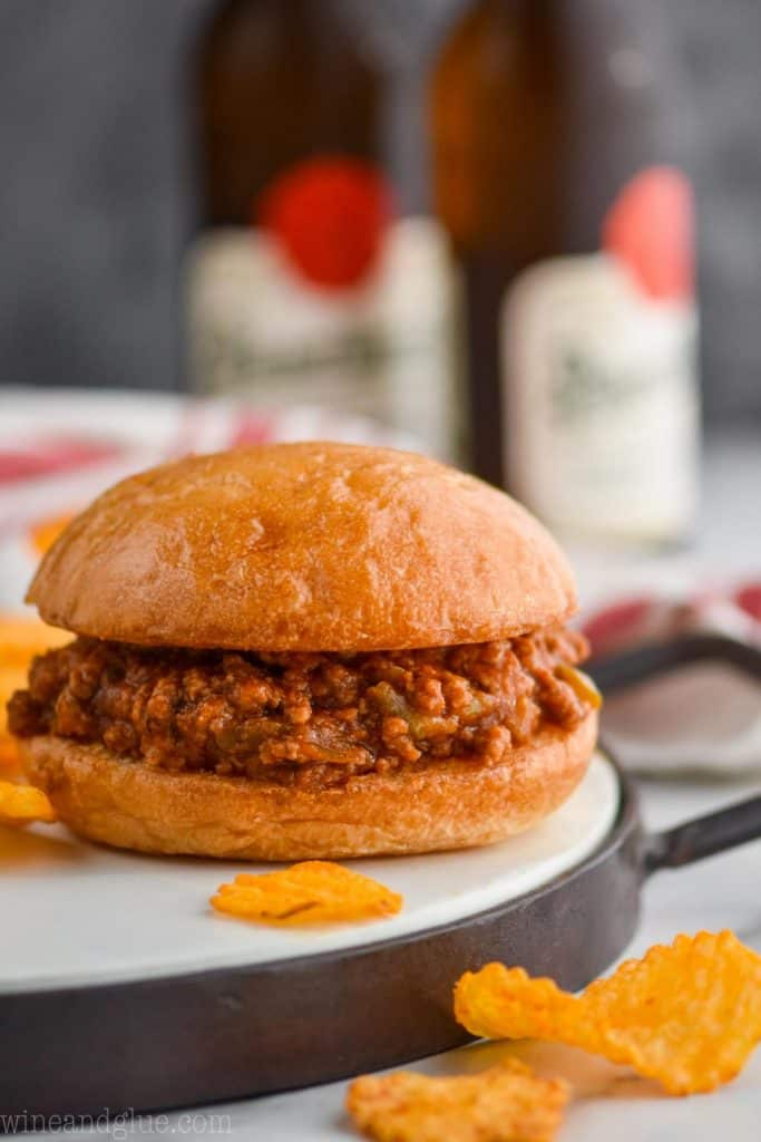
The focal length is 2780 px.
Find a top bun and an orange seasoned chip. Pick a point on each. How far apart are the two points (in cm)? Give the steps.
Top bun: at (301, 558), depth ≈ 49.2 cm
Orange seasoned chip: at (306, 894), depth ≈ 46.8 cm
Gap across the image ≈ 5.7 cm
Depth gap = 49.2 − 46.8 = 2.4 cm
Distance = √(gap across the image² + depth gap²) = √(5.7² + 2.4²) = 6.2 cm
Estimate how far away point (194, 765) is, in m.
0.500
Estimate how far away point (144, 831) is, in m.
0.500
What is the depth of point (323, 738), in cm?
49.5
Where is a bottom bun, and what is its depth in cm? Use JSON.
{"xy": [308, 813], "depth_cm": 49.1}
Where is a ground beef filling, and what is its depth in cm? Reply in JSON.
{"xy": [305, 705], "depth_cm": 49.6}
